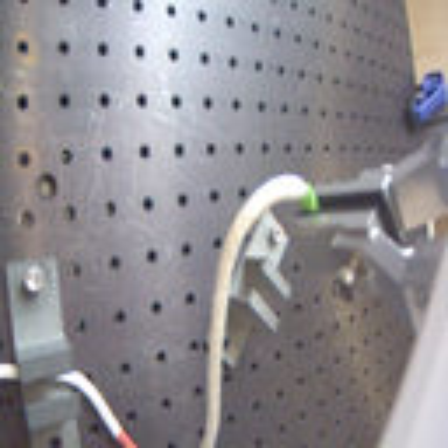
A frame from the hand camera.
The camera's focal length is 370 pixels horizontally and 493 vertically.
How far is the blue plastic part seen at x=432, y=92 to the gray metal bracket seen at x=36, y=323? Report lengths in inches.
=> about 19.5 inches
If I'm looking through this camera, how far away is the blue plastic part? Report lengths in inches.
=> about 17.2 inches
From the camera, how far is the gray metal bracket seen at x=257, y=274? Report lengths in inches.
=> about 10.3 inches
